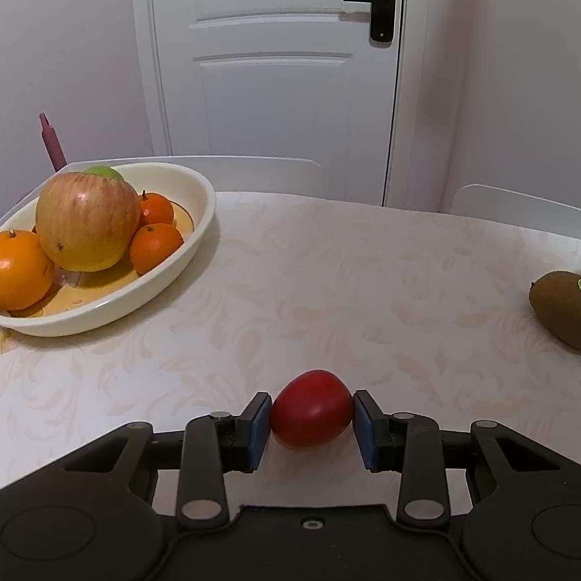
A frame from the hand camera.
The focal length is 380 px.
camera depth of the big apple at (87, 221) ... 7 inches
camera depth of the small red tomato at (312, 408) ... 6 inches
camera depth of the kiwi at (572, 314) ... 8 inches
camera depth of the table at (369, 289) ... 9 inches
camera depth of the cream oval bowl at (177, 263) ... 8 inches
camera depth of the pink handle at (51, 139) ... 15 inches
